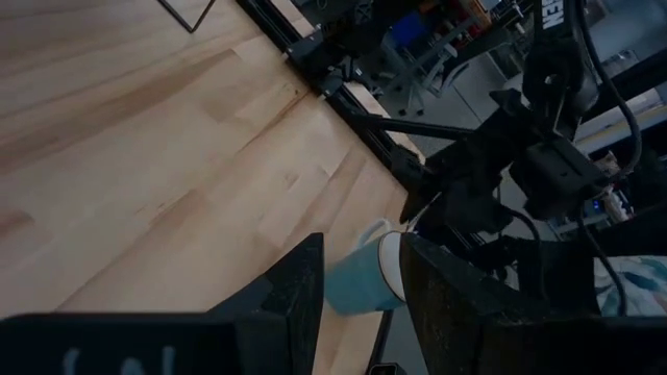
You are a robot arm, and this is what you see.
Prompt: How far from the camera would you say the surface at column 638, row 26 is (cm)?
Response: 417

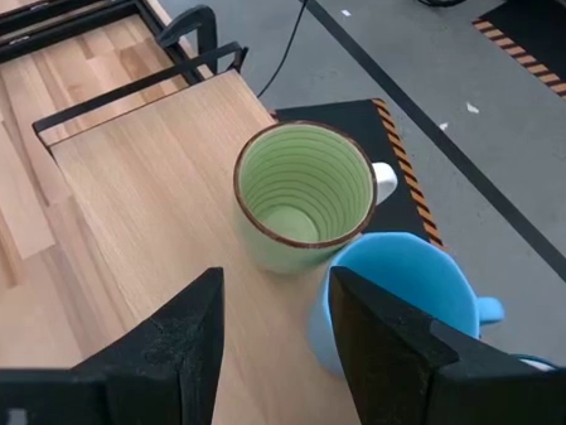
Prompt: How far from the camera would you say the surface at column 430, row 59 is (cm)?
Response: 188

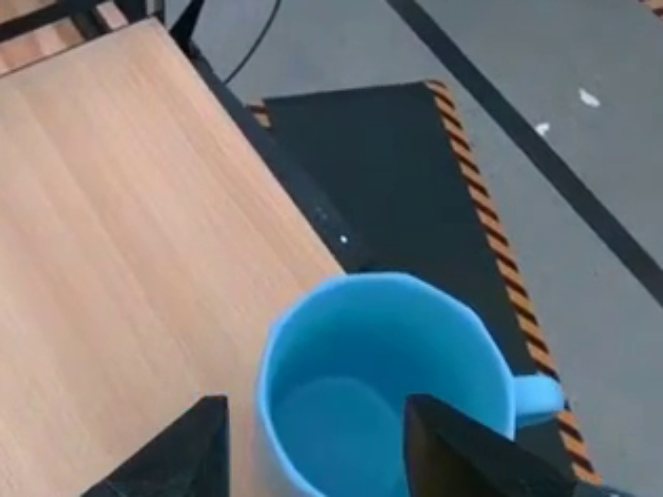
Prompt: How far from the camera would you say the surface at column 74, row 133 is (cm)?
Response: 36

